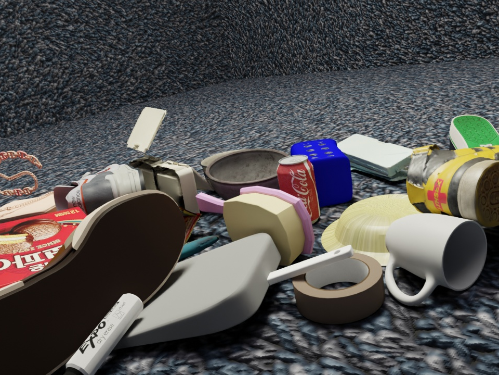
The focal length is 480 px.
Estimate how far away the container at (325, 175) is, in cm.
79.6
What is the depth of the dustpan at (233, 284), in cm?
51.3
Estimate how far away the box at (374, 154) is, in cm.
88.7
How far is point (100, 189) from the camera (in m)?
0.73
